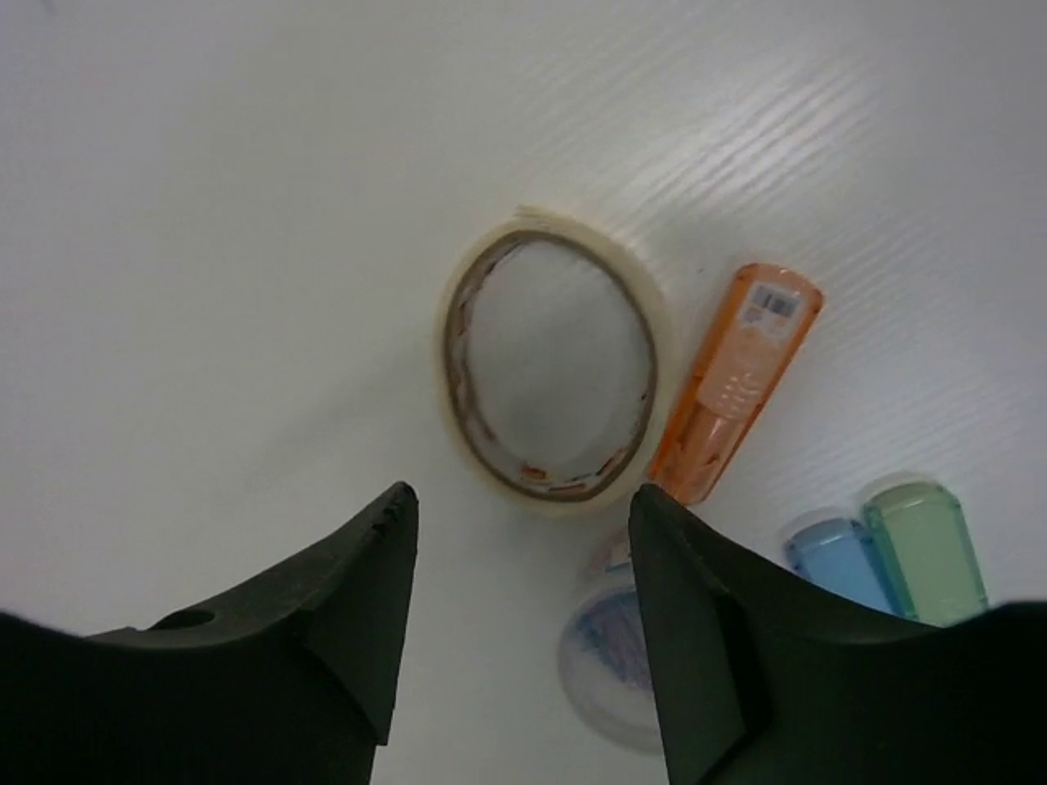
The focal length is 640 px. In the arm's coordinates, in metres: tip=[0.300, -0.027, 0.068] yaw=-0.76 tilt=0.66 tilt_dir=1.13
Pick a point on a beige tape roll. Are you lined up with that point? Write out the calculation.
Beige tape roll: pixel (529, 483)
Where the gripper would land if it went straight down: (579, 417)
Gap right in the image: about -0.017 m
Gap up in the image: about -0.023 m
Image right, in the arm's axes = (cos(yaw), sin(yaw)) = (cos(-0.76), sin(-0.76)) = (0.725, -0.689)
Image up, in the arm's axes = (-sin(yaw), cos(yaw)) = (0.689, 0.725)
Move = gap right * image right + gap up * image up = -0.017 * (0.725, -0.689) + (-0.023) * (0.689, 0.725) = (-0.028, -0.005) m
Goal = tip + move = (0.300, -0.027) + (-0.028, -0.005) = (0.272, -0.032) m
Length of the move = sqrt((-0.028)^2 + (-0.005)^2) = 0.028 m
Lined up (within 0.02 m)? 0.028 >= 0.02, so no
